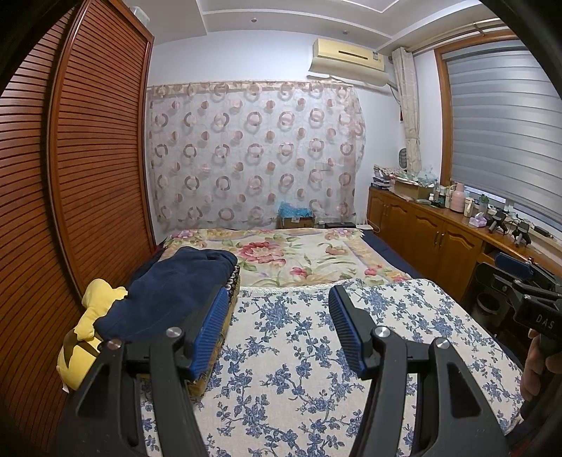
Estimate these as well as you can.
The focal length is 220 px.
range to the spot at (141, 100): 0.9 metres.
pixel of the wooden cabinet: (435, 239)
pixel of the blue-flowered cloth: (298, 352)
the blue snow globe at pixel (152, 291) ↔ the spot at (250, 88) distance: Not in frame.
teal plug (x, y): Not in frame.
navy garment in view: True.
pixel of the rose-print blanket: (287, 257)
